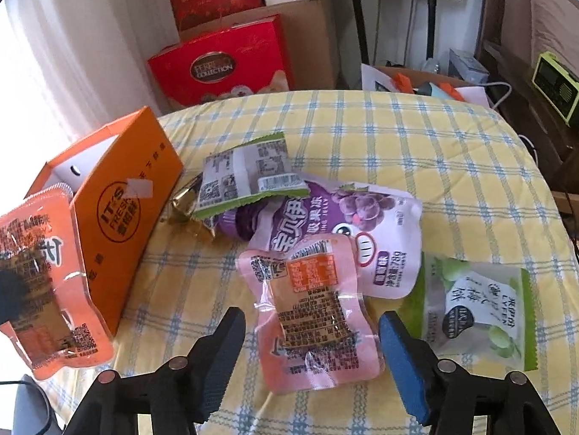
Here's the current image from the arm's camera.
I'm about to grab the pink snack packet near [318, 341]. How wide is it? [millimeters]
51

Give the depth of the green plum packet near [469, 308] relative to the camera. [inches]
4

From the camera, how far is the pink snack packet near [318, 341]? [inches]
5

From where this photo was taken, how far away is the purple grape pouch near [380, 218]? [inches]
5

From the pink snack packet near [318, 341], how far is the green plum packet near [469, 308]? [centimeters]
7

